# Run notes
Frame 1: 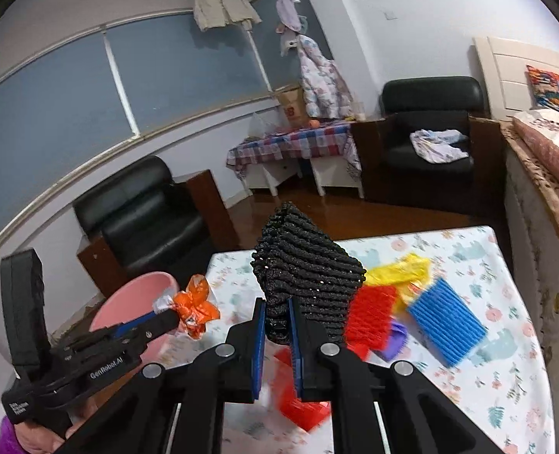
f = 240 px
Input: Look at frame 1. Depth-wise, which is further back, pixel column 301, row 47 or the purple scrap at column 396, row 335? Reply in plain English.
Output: Pixel column 301, row 47, by depth.
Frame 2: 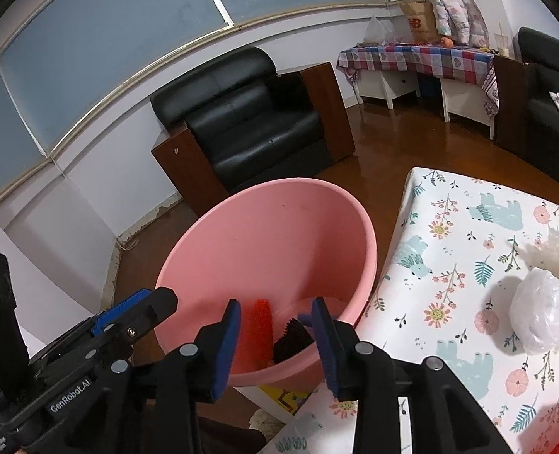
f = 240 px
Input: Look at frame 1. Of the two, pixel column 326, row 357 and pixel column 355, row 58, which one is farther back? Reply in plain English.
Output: Pixel column 355, row 58 lies farther out.
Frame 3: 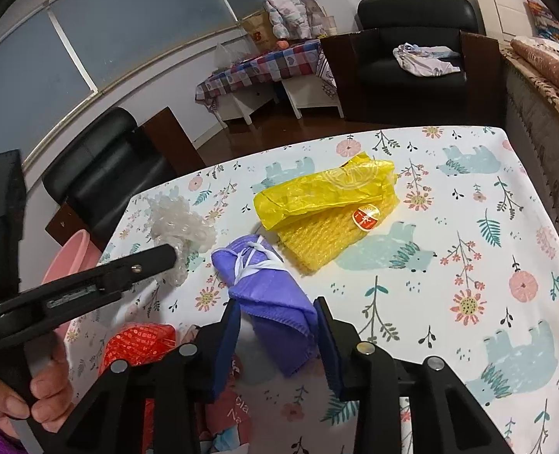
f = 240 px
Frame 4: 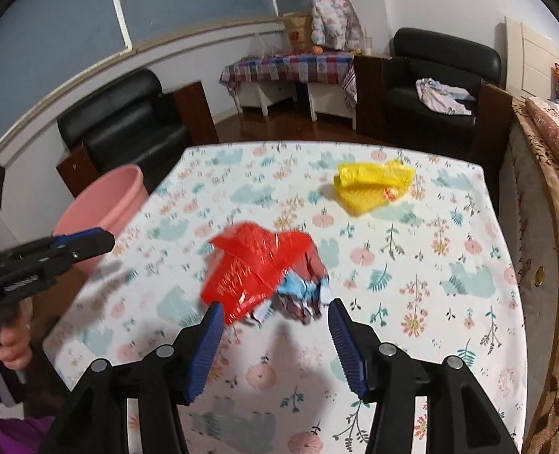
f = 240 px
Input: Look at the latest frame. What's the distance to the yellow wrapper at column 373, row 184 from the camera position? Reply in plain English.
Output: 0.25 metres, roughly.
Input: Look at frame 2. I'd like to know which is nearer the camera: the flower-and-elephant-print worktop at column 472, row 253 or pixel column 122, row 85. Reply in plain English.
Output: The flower-and-elephant-print worktop at column 472, row 253 sits closer.
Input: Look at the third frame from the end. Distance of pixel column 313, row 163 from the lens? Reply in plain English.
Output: Its depth is about 1.17 metres.
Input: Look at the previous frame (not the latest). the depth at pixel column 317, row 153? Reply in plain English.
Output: Roughly 0.22 metres.
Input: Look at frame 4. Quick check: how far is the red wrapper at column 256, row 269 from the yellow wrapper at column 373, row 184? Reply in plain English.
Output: Around 0.17 metres.
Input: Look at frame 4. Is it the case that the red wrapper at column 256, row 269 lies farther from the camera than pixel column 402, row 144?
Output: no
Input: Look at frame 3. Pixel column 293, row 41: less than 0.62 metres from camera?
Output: no
